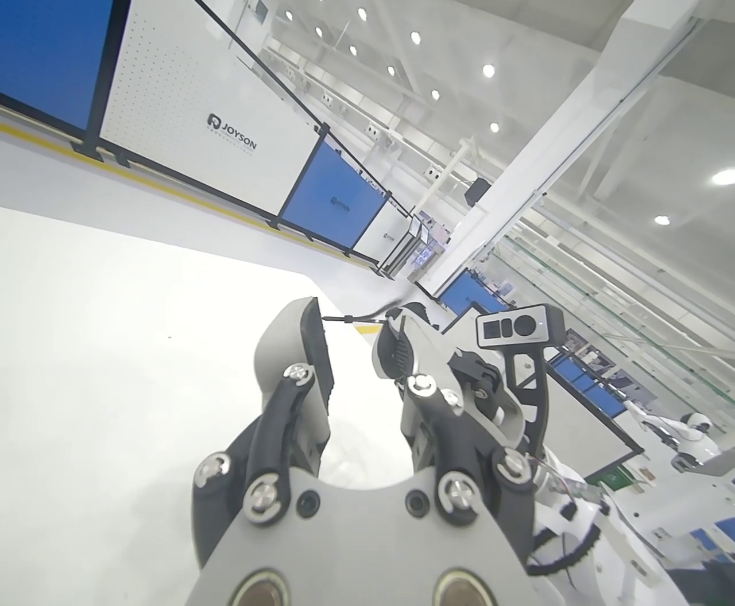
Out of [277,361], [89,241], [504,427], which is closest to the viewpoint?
[277,361]

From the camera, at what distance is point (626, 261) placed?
378.1cm

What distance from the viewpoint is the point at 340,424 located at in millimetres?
399

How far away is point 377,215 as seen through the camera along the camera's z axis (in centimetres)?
347.9

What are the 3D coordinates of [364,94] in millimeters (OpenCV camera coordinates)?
(35, -4113, 4695)

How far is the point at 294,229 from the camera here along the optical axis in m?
2.894

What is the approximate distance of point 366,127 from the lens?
4695 mm

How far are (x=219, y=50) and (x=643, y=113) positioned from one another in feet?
11.805

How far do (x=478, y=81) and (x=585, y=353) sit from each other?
4.430 metres

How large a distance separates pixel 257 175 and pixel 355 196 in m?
1.153

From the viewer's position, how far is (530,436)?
205mm

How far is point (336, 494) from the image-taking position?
0.200 feet

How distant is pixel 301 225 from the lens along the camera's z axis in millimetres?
2896

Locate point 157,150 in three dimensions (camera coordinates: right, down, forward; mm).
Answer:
(-1399, -1160, 1747)

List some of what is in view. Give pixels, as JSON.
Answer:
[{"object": "thin black zip tie", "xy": [348, 318]}]

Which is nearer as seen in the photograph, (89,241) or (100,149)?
(89,241)

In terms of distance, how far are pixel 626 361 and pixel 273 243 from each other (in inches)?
223.24

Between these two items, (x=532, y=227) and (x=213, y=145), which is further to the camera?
(x=532, y=227)
